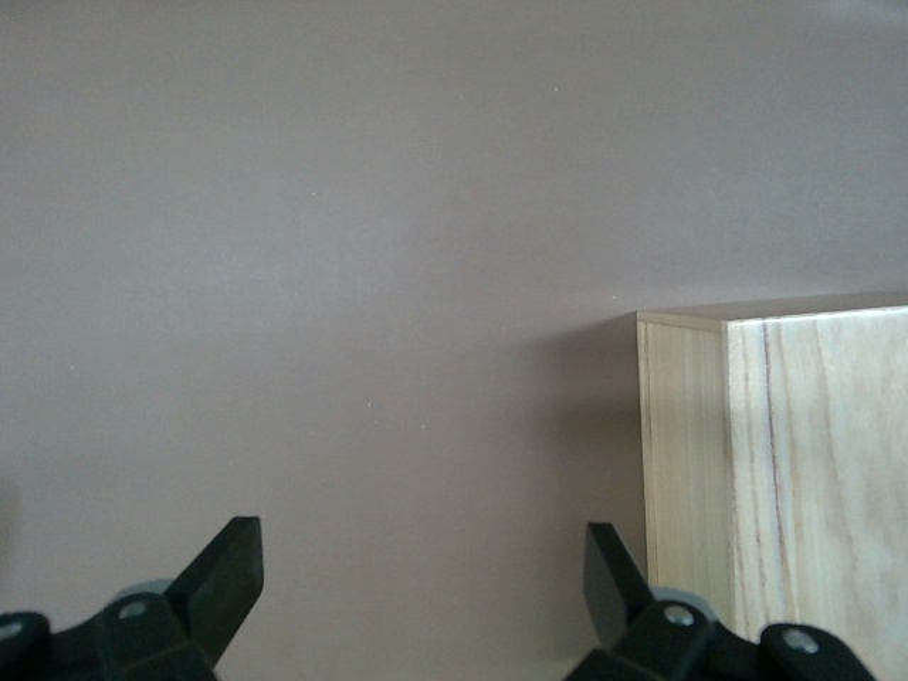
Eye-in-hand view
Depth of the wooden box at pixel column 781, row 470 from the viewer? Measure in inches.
16.5 inches.
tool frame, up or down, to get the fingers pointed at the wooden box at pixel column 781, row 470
Down.
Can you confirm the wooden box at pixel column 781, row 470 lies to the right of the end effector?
Yes.
